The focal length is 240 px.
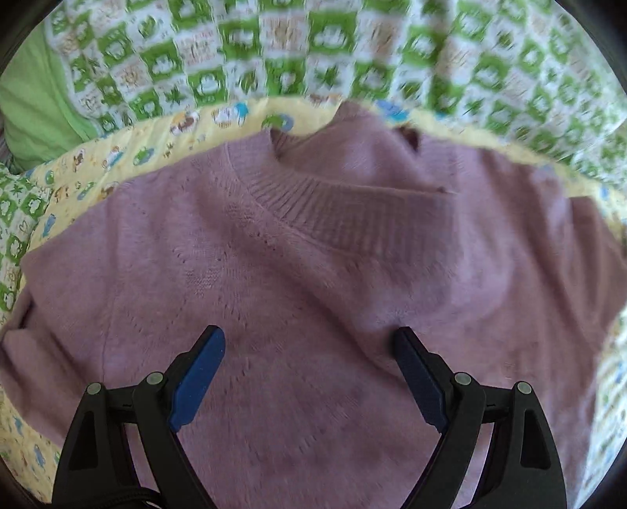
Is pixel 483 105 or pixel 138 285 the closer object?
pixel 138 285

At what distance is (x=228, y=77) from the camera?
169 millimetres

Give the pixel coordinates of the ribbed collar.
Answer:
(353,219)

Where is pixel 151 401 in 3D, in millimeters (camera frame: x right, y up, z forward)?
(-49, -43, 55)

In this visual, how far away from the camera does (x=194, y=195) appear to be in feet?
0.438

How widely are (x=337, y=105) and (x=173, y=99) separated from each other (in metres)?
0.166

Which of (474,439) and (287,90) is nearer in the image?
(474,439)

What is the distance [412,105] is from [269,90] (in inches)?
5.21

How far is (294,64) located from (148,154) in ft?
0.510

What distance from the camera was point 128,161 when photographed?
172mm

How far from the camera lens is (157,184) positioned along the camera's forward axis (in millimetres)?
140

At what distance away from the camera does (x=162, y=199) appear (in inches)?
5.39

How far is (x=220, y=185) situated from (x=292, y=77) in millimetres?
134

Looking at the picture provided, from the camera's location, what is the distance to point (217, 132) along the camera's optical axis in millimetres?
172

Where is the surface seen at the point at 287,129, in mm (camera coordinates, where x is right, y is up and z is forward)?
(-16, 104, 167)

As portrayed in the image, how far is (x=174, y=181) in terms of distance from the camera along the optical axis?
13.9 centimetres

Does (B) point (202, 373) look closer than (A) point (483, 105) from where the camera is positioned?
Yes

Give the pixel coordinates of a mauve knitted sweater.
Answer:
(274, 274)

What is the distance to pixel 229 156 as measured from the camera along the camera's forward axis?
0.135 meters
